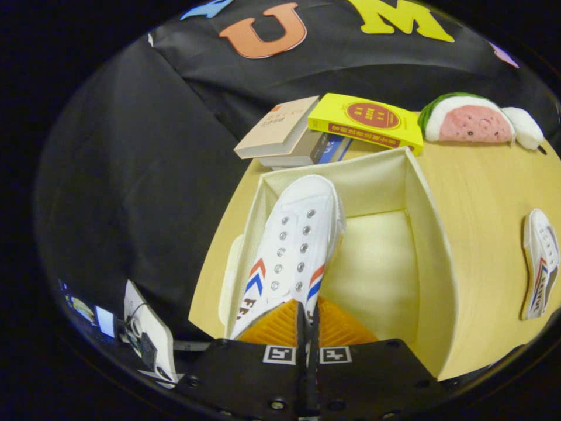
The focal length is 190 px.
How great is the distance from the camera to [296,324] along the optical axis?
0.10 meters

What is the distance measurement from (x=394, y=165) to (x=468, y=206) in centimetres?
20.3

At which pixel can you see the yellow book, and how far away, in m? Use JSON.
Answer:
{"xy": [367, 121], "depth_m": 0.331}

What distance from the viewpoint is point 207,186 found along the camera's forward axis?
80.5 centimetres

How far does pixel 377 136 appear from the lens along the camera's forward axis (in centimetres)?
32.3

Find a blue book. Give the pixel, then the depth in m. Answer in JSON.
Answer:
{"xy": [338, 149], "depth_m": 0.400}

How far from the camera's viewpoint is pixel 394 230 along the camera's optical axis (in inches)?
10.30

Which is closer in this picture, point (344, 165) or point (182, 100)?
point (344, 165)

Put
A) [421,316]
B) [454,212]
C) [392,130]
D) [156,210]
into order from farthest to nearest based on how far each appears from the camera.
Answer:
[156,210] > [392,130] > [454,212] > [421,316]

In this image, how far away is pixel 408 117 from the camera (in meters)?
0.33

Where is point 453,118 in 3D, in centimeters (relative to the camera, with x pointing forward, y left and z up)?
(22.2, -36.0, 24.1)

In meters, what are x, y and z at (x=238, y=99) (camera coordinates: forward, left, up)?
(0.665, 0.208, 0.543)

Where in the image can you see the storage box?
[431,257]

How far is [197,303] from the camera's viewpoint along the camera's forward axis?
1.248 ft

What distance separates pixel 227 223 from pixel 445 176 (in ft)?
1.74

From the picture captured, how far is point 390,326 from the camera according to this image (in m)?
0.18

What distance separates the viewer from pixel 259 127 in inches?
18.24

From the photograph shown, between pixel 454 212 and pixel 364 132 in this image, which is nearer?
pixel 454 212

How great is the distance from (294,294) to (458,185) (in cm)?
36.5

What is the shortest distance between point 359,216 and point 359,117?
0.834 ft
